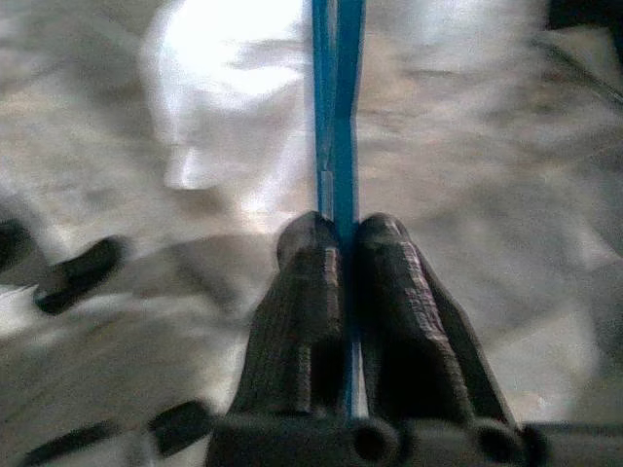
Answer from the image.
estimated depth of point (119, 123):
32.6 inches.
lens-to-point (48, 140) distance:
31.8 inches.
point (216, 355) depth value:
27.7 inches.
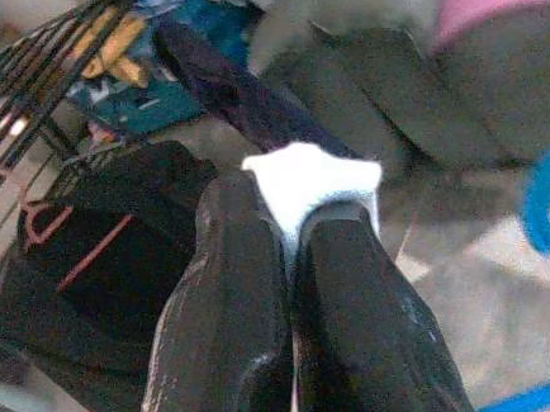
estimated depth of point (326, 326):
2.5 inches.
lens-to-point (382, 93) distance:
40.7 inches.
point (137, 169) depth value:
27.5 inches.
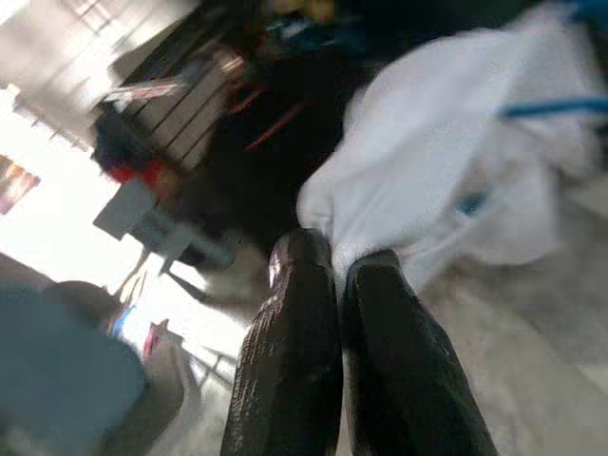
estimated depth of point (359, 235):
3.4 inches.
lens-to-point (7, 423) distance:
33.9 inches.
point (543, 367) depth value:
30.3 inches.
